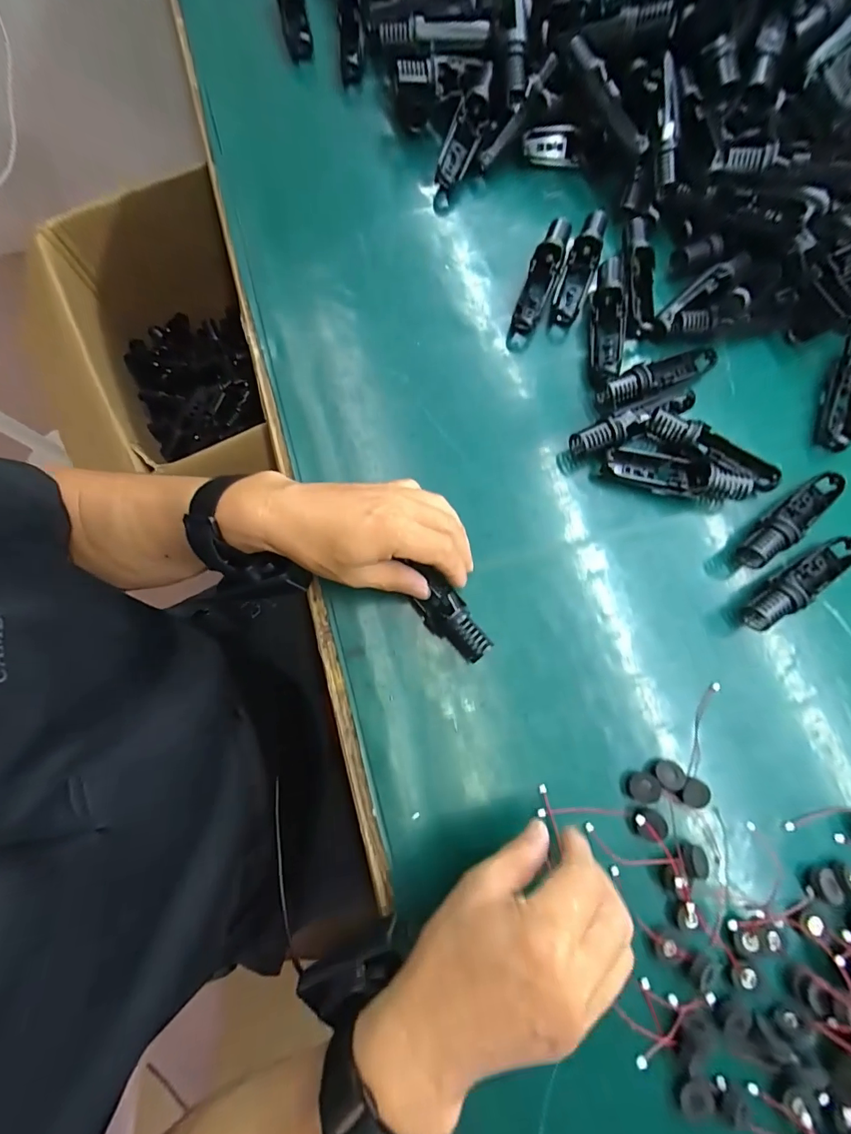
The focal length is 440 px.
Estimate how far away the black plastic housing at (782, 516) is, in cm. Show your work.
Endpoints: (732, 567), (844, 477)
Physical size ≈ 12.3 cm
Size in the image = √((844 − 732)² + (567 − 477)²) = 144 px
Depth = focal length × physical size ÷ size in the image = 440 × 12.3 ÷ 144 = 37.6 cm
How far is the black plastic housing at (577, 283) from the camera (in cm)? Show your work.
Endpoints: (599, 210), (557, 340)
Physical size ≈ 13.5 cm
Size in the image = √((599 − 557)² + (340 − 210)²) = 137 px
Depth = focal length × physical size ÷ size in the image = 440 × 13.5 ÷ 137 = 43.4 cm
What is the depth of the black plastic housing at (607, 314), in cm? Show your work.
Endpoints: (611, 256), (604, 386)
Physical size ≈ 12.4 cm
Size in the image = √((611 − 604)² + (386 − 256)²) = 130 px
Depth = focal length × physical size ÷ size in the image = 440 × 12.4 ÷ 130 = 42.0 cm
